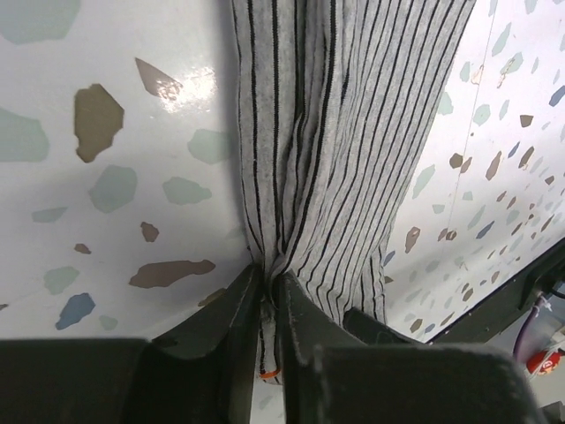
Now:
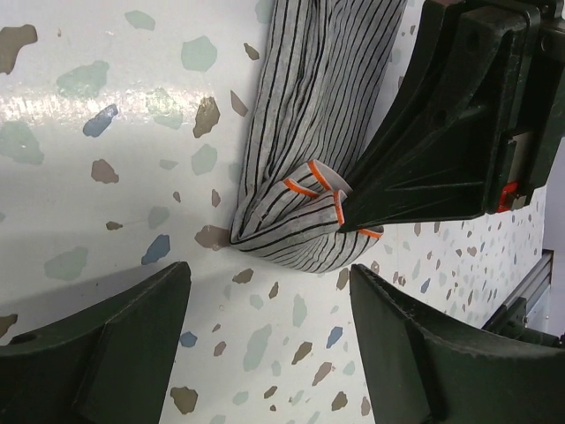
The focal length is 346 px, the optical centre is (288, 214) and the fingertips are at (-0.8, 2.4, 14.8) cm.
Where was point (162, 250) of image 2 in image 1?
[84, 309]
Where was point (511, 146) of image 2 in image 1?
out of view
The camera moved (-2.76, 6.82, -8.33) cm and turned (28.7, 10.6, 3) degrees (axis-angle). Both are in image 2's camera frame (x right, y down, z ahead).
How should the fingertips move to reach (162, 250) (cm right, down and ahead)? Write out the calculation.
In image 1: (84, 309)
Lens distortion: small
Without the rotation = (84, 309) rotated by (-28.7, -10.6, -3) degrees = (-112, 619)
Shift in y = 619 - 250 = 369 px
Pixels from centre = 619 - 214 = 405 px
Depth = (focal length * move down - pixels from centre * move ahead) / shift = (346 * 6.82 - 405 * (-8.33)) / 369 = (2359.72 - (-3373.65)) / 369 = 5733.37 / 369 = 15.5 cm
Right of the camera = (x - centre x) * depth / focal length = (162 - 288) * 15.5 / 346 = -5.6 cm
Down from the camera = (y - centre y) * depth / focal length = (250 - 214) * 15.5 / 346 = 1.6 cm
From the fingertips = (right, down, depth) - fingertips = (-5.6, 1.6, 15.5) - (-0.8, 2.4, 14.8) = (-4.8, -0.8, 0.7) cm
Between the fingers? maybe
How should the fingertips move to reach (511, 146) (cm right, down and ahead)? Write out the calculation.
In image 1: out of view, so can't triangulate
Depth ~ 15.5 cm
Right of the camera ~ 10.2 cm
Down from the camera ~ -3.1 cm
From the fingertips = (right, down, depth) - fingertips = (10.2, -3.1, 15.5) - (-0.8, 2.4, 14.8) = (11.0, -5.5, 0.7) cm
Between the fingers? no
